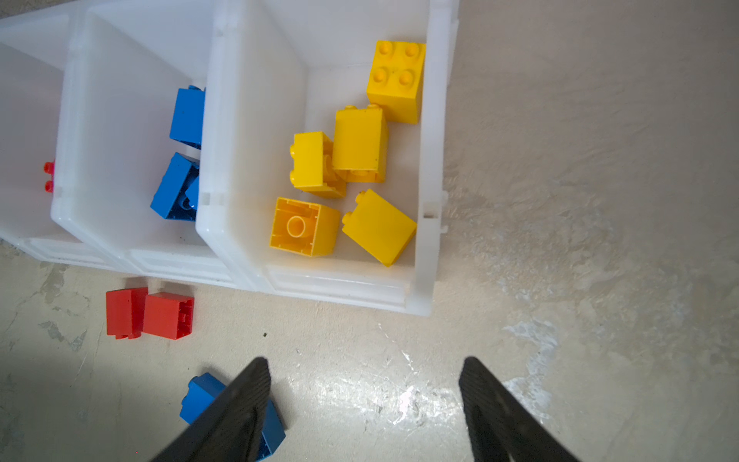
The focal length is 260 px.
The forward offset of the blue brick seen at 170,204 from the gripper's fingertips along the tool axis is 13.2 centimetres.
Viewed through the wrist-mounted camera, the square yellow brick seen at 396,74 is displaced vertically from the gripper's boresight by 9.4 centimetres up.
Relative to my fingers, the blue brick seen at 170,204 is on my left.
